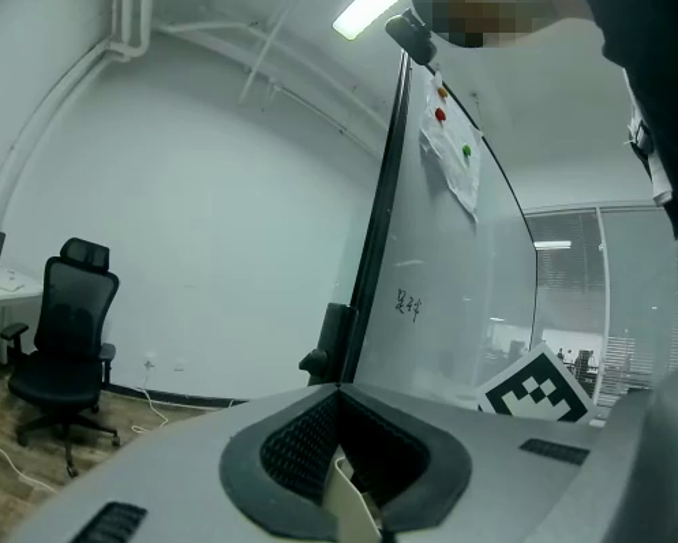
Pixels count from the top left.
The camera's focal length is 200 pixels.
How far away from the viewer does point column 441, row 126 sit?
Roughly 1.1 feet
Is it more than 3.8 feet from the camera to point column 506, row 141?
Yep
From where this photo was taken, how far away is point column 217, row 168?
Roughly 5.3 feet
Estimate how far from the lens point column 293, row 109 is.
Roughly 6.8 feet
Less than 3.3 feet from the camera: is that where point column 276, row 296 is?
Nope
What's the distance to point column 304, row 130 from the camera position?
Roughly 7.0 feet
